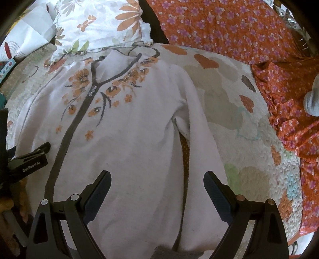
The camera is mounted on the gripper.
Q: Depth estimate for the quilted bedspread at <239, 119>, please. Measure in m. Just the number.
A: 0.246
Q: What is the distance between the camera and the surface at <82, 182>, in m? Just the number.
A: 0.149
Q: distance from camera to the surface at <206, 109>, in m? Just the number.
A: 0.244
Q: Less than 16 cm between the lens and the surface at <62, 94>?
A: No.
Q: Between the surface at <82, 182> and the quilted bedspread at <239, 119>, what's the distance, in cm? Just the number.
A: 34.2
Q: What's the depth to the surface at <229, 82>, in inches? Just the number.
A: 11.6
